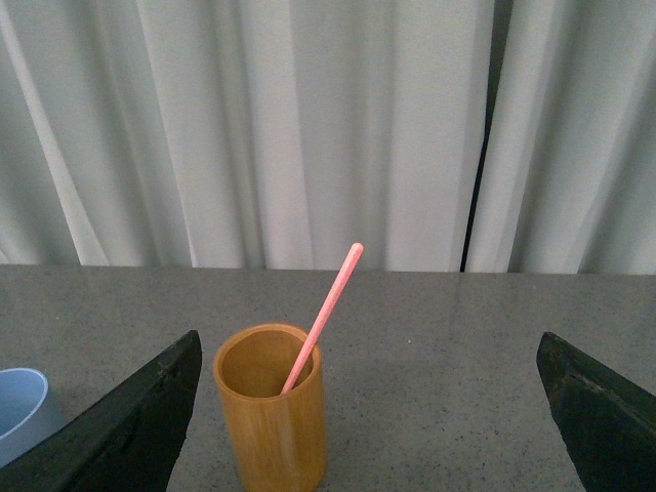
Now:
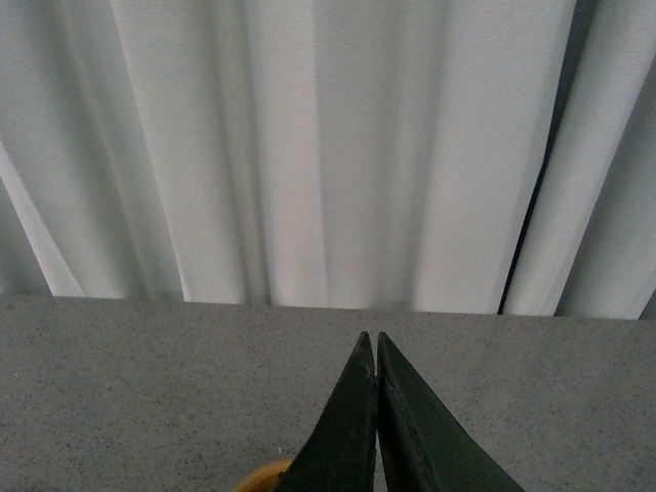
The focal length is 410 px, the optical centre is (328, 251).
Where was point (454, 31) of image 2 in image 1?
[399, 33]
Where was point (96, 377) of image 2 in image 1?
[121, 319]
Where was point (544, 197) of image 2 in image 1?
[486, 167]
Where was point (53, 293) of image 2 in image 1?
[82, 263]
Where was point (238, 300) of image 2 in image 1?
[238, 265]
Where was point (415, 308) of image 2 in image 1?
[388, 267]
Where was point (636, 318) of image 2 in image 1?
[574, 272]
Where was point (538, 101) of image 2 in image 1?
[468, 86]
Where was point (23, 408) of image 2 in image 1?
[64, 339]
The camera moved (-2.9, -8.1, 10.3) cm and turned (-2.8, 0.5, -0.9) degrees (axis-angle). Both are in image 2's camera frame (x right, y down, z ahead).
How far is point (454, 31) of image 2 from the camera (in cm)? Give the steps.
Same point in image 1: (399, 33)
Lens distortion: small
With the camera's turn undone = (399, 33) rotated by (2.8, -0.5, 0.9) degrees = (401, 8)
Parallax in x = 401 - 454 = -53 px
Pixels from centre = 401 - 328 = 73 px
Depth = (focal length * move right - pixels from centre * move ahead) / parallax = (410 * (-2.9) - 73 * 10.3) / (-53) = (-1189 - 751.9) / (-53) = -1940.9 / (-53) = 36.6 cm
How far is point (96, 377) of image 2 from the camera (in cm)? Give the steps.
Same point in image 1: (121, 319)
Lens distortion: small
With the camera's turn undone = (121, 319) rotated by (2.8, -0.5, 0.9) degrees = (117, 296)
Parallax in y = 296 - 377 = -81 px
Pixels from centre = 296 - 251 = 45 px
Depth = (focal length * move down - pixels from centre * move ahead) / parallax = (410 * (-8.1) - 45 * 10.3) / (-81) = (-3321 - 463.5) / (-81) = -3784.5 / (-81) = 46.7 cm
